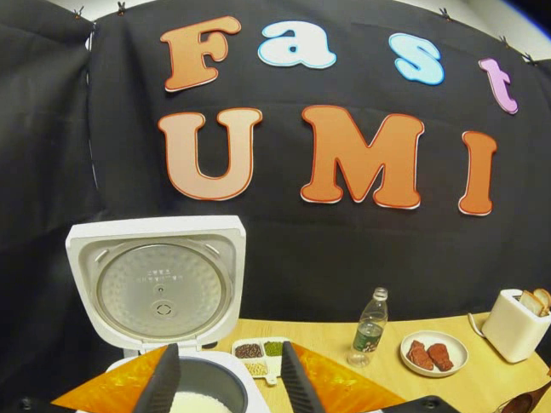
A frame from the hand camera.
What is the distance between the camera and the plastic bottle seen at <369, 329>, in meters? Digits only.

0.513

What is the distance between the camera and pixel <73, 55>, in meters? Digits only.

0.627

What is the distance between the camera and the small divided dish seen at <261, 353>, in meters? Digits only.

0.569

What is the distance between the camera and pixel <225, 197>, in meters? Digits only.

0.808

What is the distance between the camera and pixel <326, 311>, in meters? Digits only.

0.834

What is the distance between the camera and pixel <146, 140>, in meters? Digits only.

0.792

